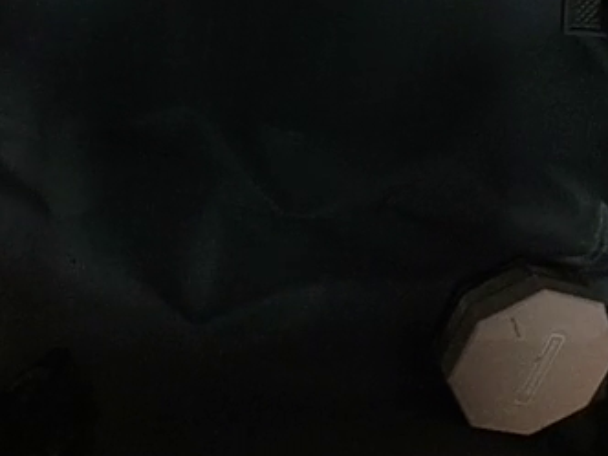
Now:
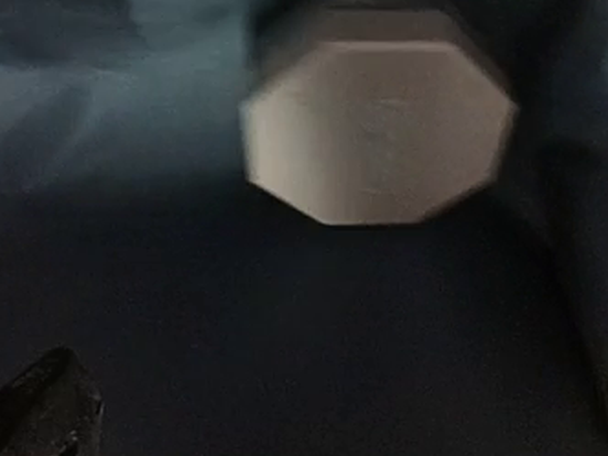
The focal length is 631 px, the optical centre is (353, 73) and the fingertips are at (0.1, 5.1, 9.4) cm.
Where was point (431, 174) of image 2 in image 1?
[558, 397]
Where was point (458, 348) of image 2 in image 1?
out of view
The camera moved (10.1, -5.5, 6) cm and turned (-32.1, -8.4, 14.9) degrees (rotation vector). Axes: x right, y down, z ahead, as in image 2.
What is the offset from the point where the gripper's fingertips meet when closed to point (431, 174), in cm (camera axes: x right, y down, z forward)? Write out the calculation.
In image 1: (558, 397)
Lens distortion: too large to triangulate
Depth by eye ~ 15.7 cm
Right of the camera = (x - centre x) * depth / focal length = (431 - 353) * 15.7 / 631 = 1.9 cm
Down from the camera = (y - centre y) * depth / focal length = (174 - 73) * 15.7 / 631 = 2.5 cm
From the fingertips = (right, down, depth) - fingertips = (1.9, 2.5, 15.7) - (0.1, 5.1, 9.4) = (1.8, -2.6, 6.3) cm
Between the fingers? no
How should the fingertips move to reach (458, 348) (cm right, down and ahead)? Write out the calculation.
In image 1: out of view, so can't triangulate
Depth by eye ~ 15.6 cm
Right of the camera ~ 2.8 cm
Down from the camera ~ 7.3 cm
From the fingertips = (right, down, depth) - fingertips = (2.8, 7.3, 15.6) - (0.1, 5.1, 9.4) = (2.7, 2.2, 6.2) cm
Between the fingers? no
